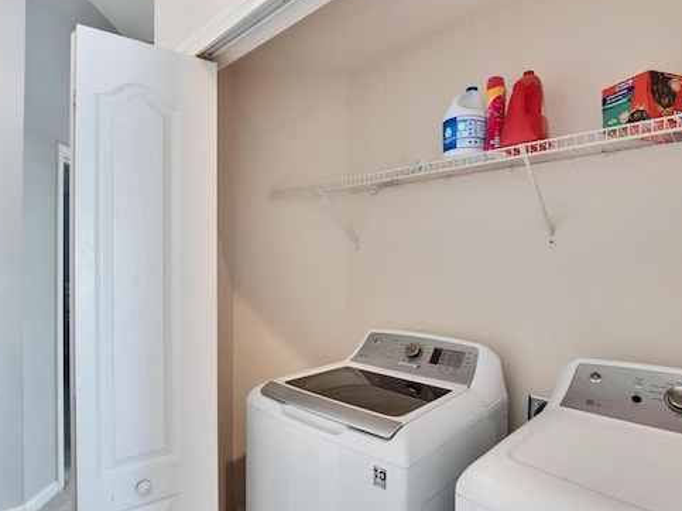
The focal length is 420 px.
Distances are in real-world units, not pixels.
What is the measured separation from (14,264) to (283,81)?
179 centimetres

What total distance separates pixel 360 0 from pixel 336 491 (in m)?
1.77

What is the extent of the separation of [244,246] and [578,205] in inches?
64.8

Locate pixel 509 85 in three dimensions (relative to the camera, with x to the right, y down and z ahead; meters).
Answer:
(0.66, -0.66, 1.64)

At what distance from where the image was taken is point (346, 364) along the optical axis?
71.9 inches

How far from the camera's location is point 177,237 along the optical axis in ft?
4.37

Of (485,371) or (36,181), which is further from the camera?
(36,181)

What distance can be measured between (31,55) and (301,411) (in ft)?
8.39

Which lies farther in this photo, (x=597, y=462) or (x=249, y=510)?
(x=249, y=510)

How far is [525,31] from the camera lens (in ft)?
5.23

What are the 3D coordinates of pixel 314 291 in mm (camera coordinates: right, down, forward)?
(-146, 197, 2284)

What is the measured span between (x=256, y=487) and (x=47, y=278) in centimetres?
198

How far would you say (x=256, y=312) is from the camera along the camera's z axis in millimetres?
2367

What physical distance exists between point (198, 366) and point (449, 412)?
0.82 meters

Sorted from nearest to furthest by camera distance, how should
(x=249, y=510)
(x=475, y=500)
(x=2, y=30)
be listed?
(x=475, y=500)
(x=249, y=510)
(x=2, y=30)

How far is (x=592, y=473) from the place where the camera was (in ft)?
2.93

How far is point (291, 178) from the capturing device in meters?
2.31

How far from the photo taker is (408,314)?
1.96 metres

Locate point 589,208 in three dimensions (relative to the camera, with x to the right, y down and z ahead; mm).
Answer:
(843, -160, 1420)

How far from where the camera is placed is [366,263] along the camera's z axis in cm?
216

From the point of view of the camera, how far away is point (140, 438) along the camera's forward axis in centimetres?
128

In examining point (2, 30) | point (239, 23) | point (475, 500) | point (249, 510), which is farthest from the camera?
point (2, 30)

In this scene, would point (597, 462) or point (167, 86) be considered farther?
point (167, 86)
